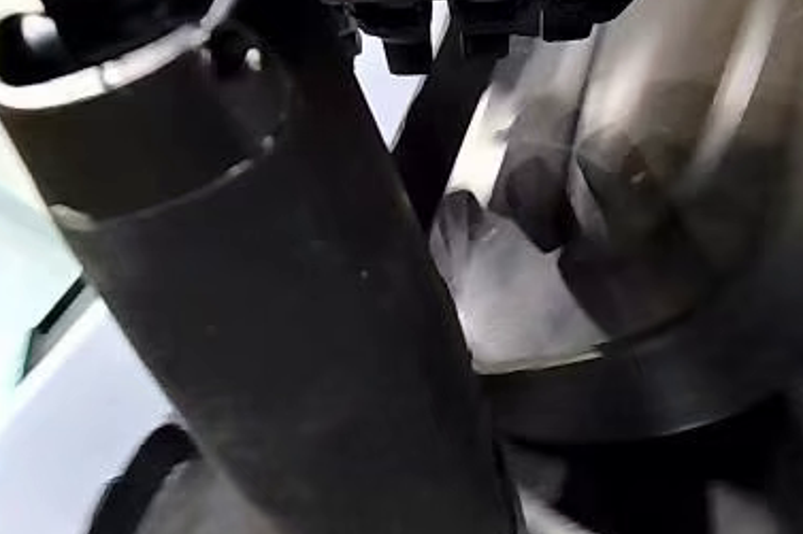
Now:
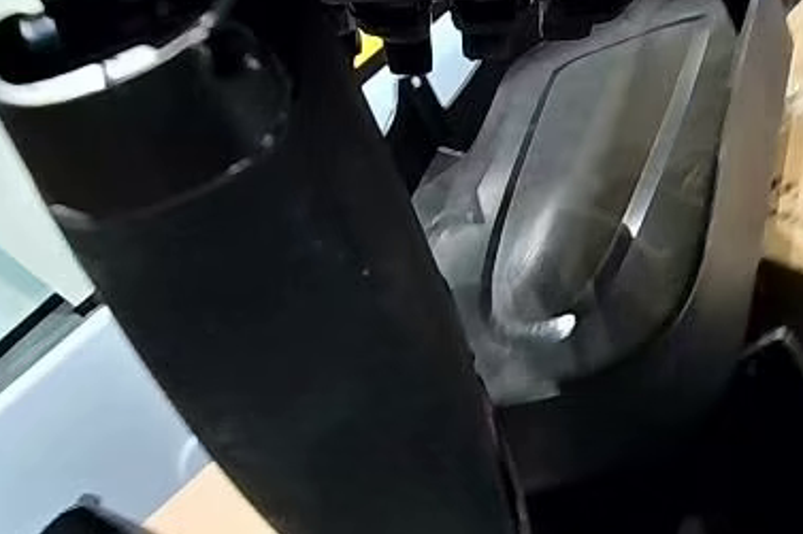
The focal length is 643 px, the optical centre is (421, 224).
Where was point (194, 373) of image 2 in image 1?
on the gripper
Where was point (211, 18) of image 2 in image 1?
on the gripper
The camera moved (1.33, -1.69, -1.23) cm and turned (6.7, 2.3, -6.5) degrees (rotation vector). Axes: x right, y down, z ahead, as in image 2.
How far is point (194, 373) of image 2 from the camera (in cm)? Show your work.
In image 1: it moves with the camera, so can't triangulate
Depth: about 6.9 cm
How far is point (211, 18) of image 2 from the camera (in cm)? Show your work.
In image 1: it moves with the camera, so can't triangulate
Depth: about 5.4 cm
